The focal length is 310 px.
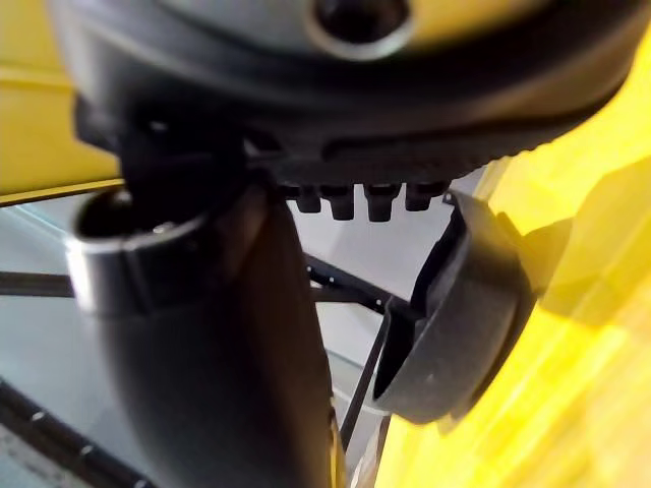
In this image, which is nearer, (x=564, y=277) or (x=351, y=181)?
(x=351, y=181)

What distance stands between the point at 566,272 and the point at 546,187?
2.83 inches

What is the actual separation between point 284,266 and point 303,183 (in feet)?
0.099

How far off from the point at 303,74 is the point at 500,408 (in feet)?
0.427

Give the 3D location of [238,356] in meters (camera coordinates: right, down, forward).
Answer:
(-0.016, 0.018, 0.052)

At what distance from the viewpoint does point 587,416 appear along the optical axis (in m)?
0.079

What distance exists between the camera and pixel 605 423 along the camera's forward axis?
0.073m

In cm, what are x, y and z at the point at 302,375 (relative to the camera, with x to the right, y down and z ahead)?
(-0.7, 2.8, 6.7)

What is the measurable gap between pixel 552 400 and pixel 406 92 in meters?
0.100

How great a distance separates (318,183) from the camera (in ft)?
0.275

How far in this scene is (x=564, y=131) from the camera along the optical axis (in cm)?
6.5

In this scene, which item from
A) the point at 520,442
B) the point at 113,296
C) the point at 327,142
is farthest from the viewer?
the point at 520,442

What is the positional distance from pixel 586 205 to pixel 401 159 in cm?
10.0

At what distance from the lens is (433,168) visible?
7.6cm

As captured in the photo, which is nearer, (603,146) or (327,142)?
(327,142)

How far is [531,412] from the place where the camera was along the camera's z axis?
10.0cm

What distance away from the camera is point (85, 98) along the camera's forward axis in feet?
0.185

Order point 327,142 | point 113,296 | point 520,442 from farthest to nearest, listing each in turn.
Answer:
point 520,442 → point 327,142 → point 113,296

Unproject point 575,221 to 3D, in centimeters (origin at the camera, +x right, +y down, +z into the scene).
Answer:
(10.0, -1.1, 12.6)

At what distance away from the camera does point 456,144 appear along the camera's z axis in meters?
0.065

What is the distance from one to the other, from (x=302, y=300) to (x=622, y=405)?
79 mm

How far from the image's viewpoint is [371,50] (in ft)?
0.160

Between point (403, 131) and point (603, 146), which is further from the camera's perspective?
point (603, 146)
